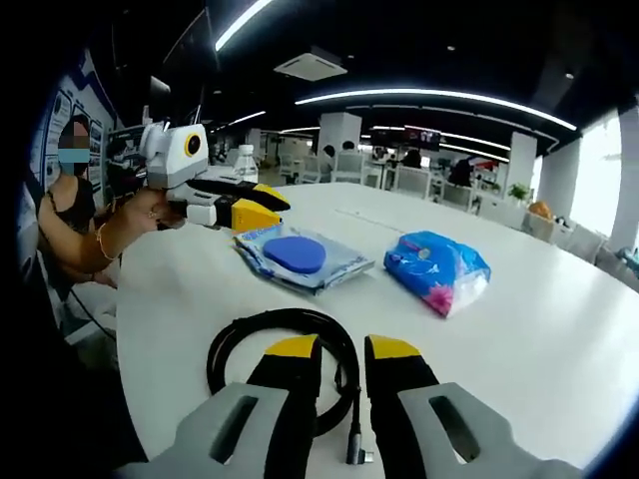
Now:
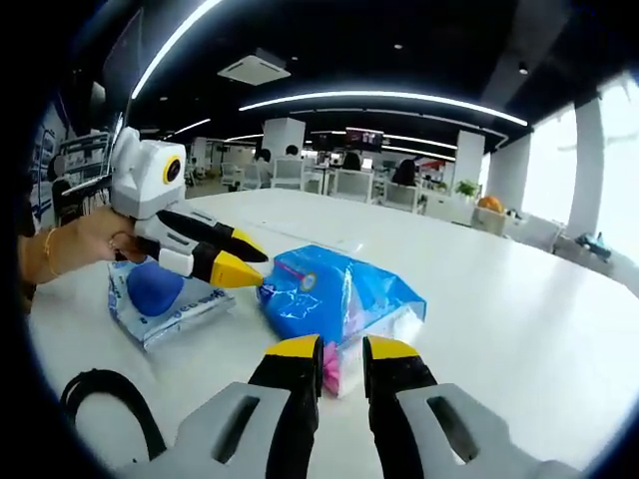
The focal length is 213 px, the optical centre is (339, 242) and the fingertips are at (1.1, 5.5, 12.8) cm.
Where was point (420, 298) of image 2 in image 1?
[488, 267]
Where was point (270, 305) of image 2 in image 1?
[400, 267]
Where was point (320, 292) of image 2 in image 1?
[436, 258]
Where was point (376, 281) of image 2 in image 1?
[466, 254]
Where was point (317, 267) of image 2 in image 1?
[430, 244]
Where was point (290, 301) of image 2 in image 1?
[415, 264]
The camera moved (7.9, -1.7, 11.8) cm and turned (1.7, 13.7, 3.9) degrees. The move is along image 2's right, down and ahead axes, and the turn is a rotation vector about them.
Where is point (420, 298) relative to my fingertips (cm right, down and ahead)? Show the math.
Same point in image 1: (488, 267)
Lens distortion: large, but it mostly cancels out here
Without the rotation = (488, 267) rotated by (-1.7, -13.7, -3.9) degrees = (424, 263)
Parallax in y = 263 − 298 = -35 px
Pixels from centre = 263 − 242 = 21 px
Depth = (focal length × move down − pixels from centre × move ahead) ÷ parallax = (213 × (-1.7) − 21 × 11.8) ÷ (-35) = (-362.1 − 247.8) ÷ (-35) = -609.9 ÷ (-35) = 17.4 cm
Right of the camera ≈ 7.2 cm
Down from the camera ≈ 5.0 cm
Offset = (right, down, depth) − fingertips = (7.2, 5.0, 17.4) − (1.1, 5.5, 12.8) = (6.1, -0.5, 4.6) cm
Would the fingertips close on that exact spot? no
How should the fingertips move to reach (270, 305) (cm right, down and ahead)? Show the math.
Same point in image 1: (400, 267)
Lens distortion: too large to triangulate
Estimated depth ≈ 18.0 cm
Right of the camera ≈ -6.3 cm
Down from the camera ≈ 5.7 cm
Offset = (right, down, depth) − fingertips = (-6.3, 5.7, 18.0) − (1.1, 5.5, 12.8) = (-7.4, 0.2, 5.2) cm
Would the fingertips close on that exact spot? no
